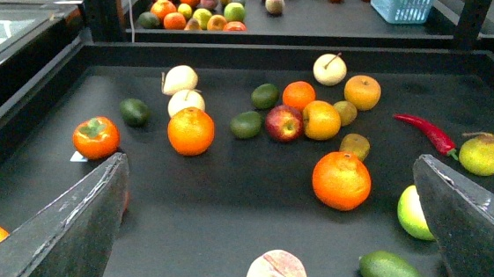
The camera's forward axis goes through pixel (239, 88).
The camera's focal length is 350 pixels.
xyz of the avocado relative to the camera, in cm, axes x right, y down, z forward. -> [19.9, 24.7, 46.3]
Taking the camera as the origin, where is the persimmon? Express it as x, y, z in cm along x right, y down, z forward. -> [-28.3, 9.9, 69.2]
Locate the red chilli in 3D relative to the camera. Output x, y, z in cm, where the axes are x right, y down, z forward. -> [41.2, 9.4, 76.0]
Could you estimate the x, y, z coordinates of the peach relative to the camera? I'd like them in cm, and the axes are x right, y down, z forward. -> [4.9, 24.3, 45.6]
